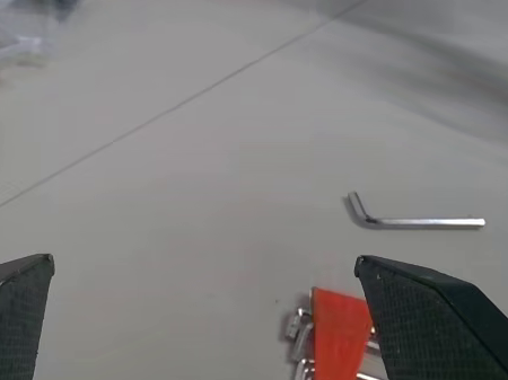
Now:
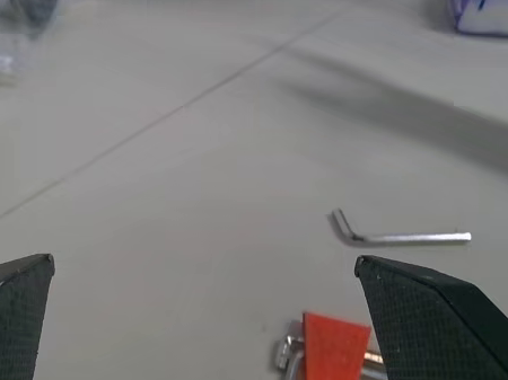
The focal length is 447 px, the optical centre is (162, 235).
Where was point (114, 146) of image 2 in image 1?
[137, 126]
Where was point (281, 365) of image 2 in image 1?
[291, 335]
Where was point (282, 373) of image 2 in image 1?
[292, 342]
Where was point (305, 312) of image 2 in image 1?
[315, 288]
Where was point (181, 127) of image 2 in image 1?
[202, 110]
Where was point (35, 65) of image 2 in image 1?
[62, 47]
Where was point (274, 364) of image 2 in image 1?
[285, 334]
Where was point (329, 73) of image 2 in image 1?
[352, 60]
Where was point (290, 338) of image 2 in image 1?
[301, 311]
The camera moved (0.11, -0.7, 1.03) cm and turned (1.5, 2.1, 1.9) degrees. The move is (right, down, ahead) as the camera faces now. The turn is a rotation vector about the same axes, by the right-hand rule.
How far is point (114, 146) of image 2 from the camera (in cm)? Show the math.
Same point in image 1: (137, 126)
Lens distortion: small
Without the rotation = (137, 126) rotated by (-1.5, -2.1, -1.9) degrees = (117, 139)
Parallax in y = 139 - 146 = -7 px, too small to triangulate
Estimated depth ≈ 31.1 cm
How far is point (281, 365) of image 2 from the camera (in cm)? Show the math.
Same point in image 1: (291, 335)
Lens distortion: small
Without the rotation = (291, 335) rotated by (-1.5, -2.1, -1.9) degrees = (278, 342)
Parallax in y = 342 - 365 = -23 px
Pixels from centre = 342 - 235 = 107 px
Depth = (focal length * move down - pixels from centre * move ahead) / parallax = (447 * (-0.7) - 107 * 1.03) / (-23) = (-312.9 - 110.21) / (-23) = -423.11 / (-23) = 18.4 cm
